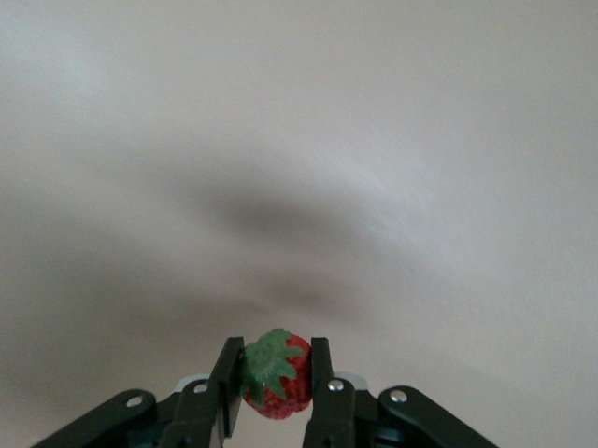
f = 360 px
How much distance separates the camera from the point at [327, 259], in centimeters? Depth: 24.7 cm.
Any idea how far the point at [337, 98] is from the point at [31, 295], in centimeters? Just about 26.5 cm.
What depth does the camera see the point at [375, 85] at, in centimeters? Close to 23.9 cm.
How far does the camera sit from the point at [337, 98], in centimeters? 24.1 cm from the camera.
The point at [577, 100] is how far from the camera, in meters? Around 0.230 m.
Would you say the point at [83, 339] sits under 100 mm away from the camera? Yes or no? no
